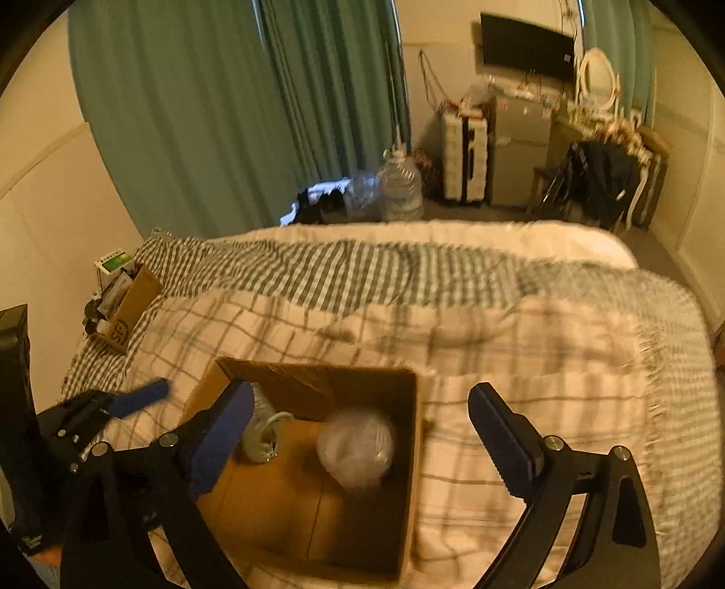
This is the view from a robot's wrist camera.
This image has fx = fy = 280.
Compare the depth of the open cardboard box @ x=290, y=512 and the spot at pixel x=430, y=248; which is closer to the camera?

open cardboard box @ x=290, y=512

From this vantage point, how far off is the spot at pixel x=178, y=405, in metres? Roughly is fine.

0.30

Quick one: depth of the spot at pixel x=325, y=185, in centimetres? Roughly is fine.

222

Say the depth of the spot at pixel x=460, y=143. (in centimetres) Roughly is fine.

145

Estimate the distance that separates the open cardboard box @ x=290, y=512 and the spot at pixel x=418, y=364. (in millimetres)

223

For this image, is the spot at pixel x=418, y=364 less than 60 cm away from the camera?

yes

